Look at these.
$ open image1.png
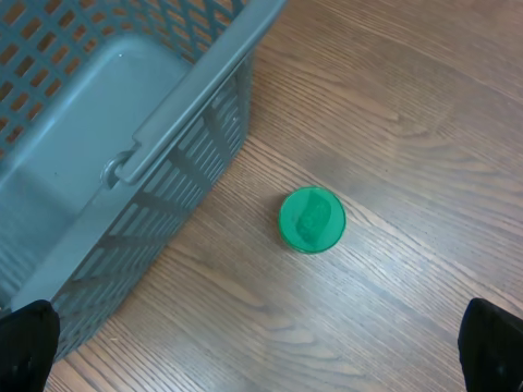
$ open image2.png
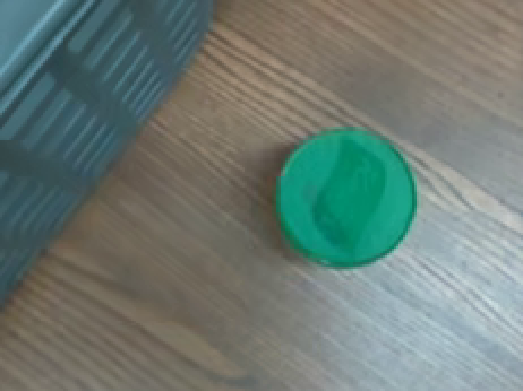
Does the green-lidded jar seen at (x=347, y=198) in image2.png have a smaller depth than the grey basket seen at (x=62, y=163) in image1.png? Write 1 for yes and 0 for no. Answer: 1
